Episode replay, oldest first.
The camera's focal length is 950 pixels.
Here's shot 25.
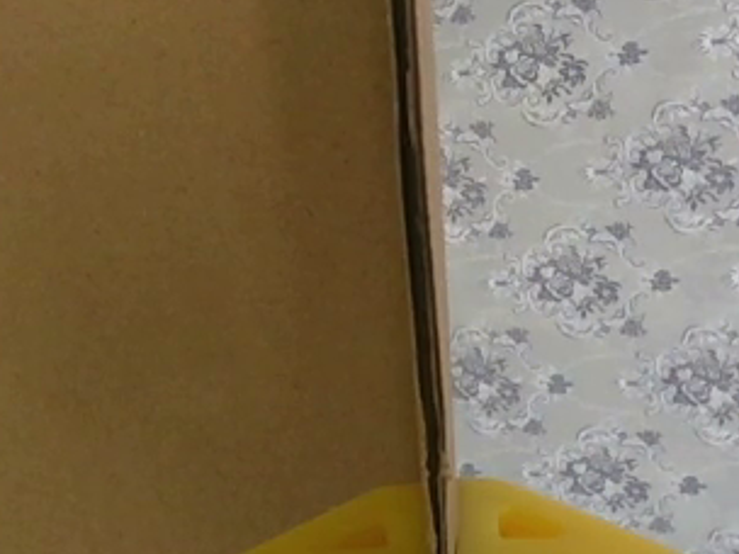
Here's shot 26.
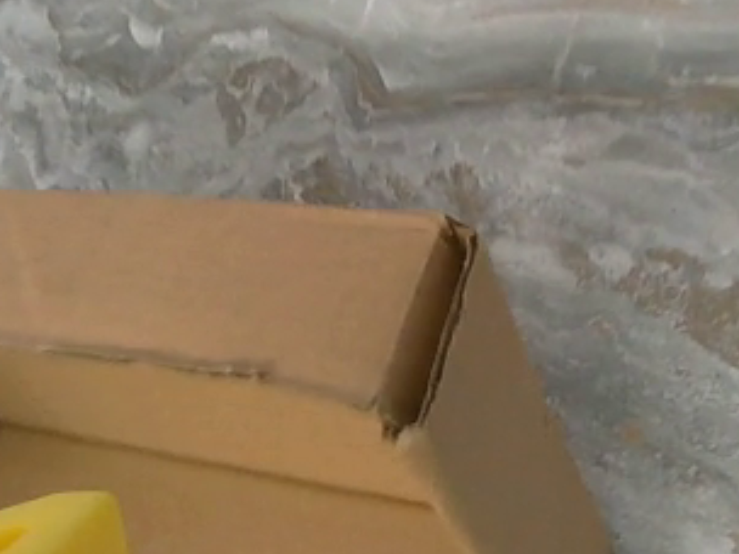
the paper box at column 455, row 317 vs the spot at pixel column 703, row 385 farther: The spot at pixel column 703, row 385.
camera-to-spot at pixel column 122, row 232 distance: 22.0 centimetres.
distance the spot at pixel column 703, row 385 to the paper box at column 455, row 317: 16.8 centimetres.
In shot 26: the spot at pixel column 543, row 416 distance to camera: 23.6 centimetres.
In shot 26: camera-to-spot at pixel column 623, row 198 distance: 35.8 centimetres.
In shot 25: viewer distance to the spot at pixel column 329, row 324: 12.2 centimetres.
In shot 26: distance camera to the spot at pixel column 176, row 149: 46.2 centimetres.
